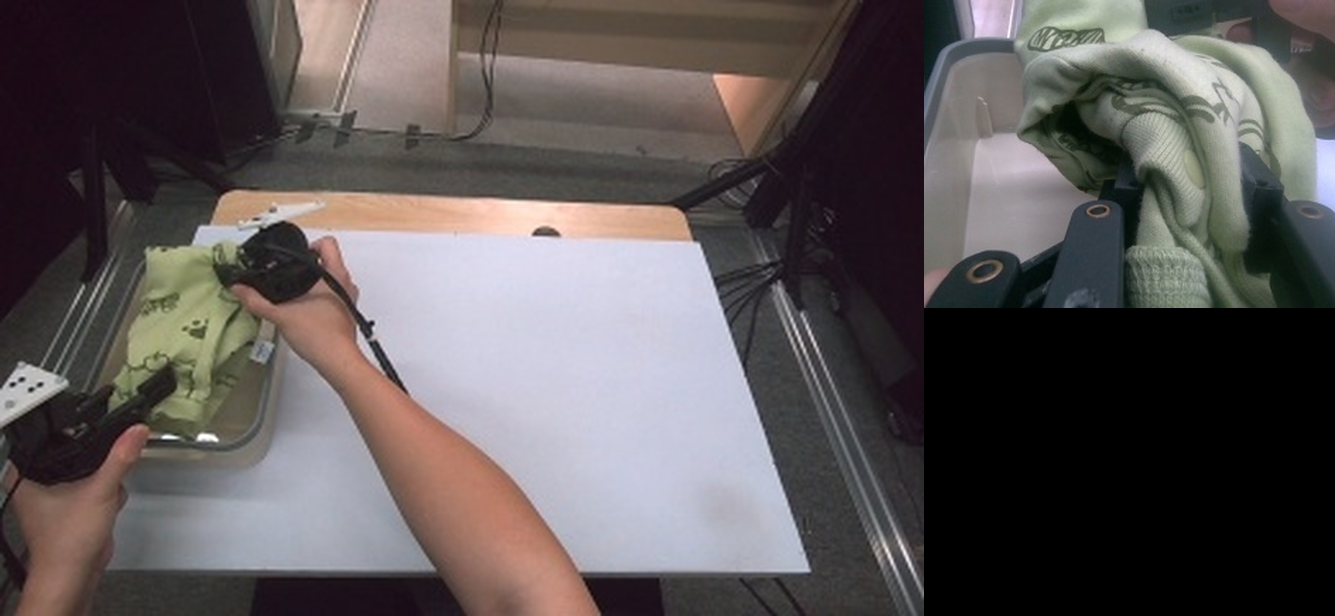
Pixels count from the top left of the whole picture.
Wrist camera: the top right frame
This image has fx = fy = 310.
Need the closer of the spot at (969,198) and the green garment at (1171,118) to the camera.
The green garment at (1171,118).

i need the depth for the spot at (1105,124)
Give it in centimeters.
Approx. 9.5 centimeters.

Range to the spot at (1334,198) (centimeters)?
Approx. 31.1 centimeters.

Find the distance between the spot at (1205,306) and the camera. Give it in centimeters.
Approx. 7.1 centimeters.

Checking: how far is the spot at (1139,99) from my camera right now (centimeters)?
Approx. 9.0 centimeters.

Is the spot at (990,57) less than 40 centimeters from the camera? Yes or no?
Yes.

